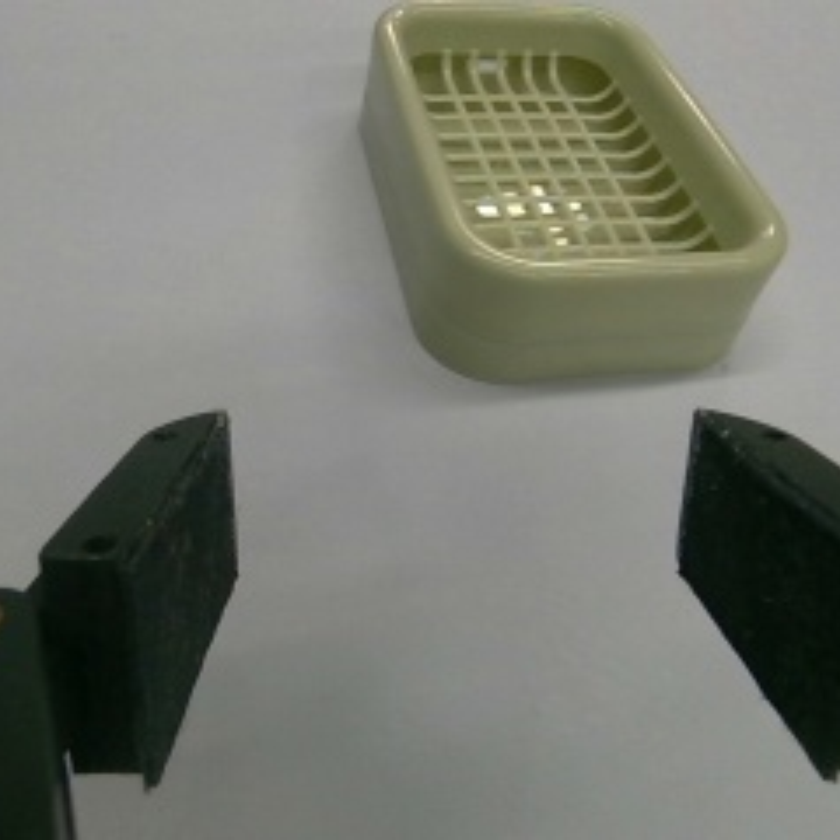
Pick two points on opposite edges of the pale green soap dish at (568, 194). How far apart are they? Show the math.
Physical span ≈ 9.7 cm
Opposite edges: (376, 192), (761, 192)
Span in the image = 761 − 376 = 385 px
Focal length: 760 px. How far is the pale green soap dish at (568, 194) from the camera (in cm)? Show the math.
Distance = focal length × physical span ÷ span in the image = 760 × 9.7 ÷ 385 = 19.1 cm
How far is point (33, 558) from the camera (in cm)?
14.4
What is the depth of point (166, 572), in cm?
7.5
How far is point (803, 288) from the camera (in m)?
0.214
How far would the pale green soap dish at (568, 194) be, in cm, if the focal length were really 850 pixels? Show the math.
Distance = focal length × physical span ÷ span in the image = 850 × 9.7 ÷ 385 = 21.4 cm
